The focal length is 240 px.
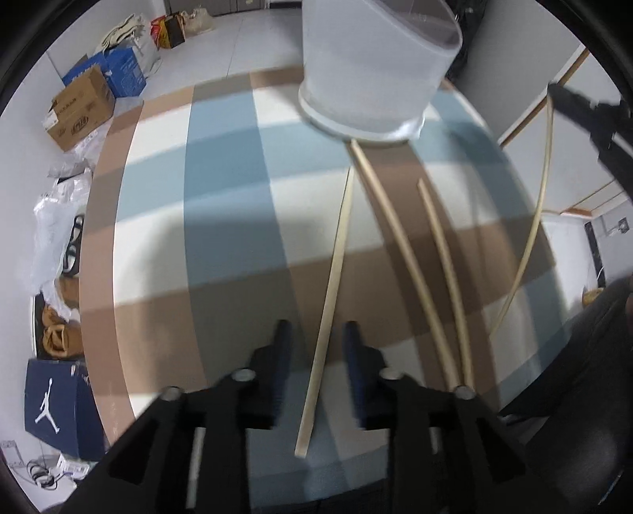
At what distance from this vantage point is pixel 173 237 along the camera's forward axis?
141 millimetres

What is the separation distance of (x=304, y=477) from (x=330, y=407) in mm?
53

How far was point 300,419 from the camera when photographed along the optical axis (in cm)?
12.0

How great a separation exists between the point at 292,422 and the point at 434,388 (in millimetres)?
91

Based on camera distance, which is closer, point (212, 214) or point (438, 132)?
point (212, 214)

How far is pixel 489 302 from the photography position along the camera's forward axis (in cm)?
14.9

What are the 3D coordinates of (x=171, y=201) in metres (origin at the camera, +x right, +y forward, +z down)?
(-0.103, 0.147, -0.049)

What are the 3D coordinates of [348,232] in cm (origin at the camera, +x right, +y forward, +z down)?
(2.1, 15.3, -2.3)

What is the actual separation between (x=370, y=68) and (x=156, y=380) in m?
0.228

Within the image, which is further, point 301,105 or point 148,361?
point 301,105

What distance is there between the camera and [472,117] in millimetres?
210

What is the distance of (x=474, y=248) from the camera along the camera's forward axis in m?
0.160

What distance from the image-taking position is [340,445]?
11.6 cm

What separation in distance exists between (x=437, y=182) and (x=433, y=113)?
105mm

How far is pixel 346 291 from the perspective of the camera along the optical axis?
0.143 meters

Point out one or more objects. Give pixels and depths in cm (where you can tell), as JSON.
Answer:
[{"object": "checked cloth", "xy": [237, 166], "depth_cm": 16.0}, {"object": "pale tiled floor", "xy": [245, 51]}, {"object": "shoebox", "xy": [59, 403]}]

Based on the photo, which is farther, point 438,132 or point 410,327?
point 438,132

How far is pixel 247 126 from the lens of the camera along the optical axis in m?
0.172
